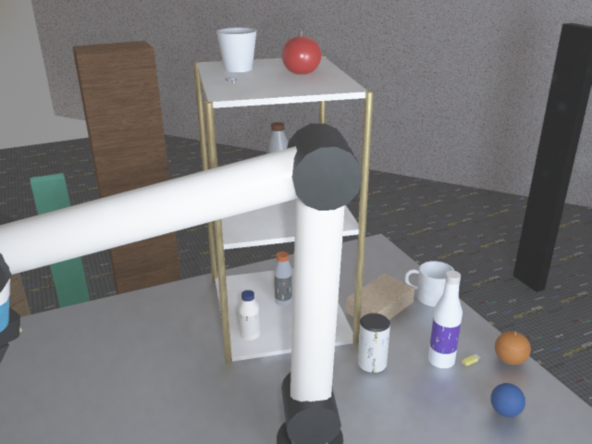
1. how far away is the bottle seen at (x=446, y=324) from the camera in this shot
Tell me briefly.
The bottle seen at (x=446, y=324) sits about 1.25 metres away.
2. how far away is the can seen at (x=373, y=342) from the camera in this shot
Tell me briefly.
The can seen at (x=373, y=342) sits about 1.25 metres away.
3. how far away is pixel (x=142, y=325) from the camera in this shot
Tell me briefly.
Pixel (x=142, y=325) sits about 1.45 metres away.
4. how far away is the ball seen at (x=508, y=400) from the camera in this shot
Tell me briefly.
The ball seen at (x=508, y=400) sits about 1.14 metres away.
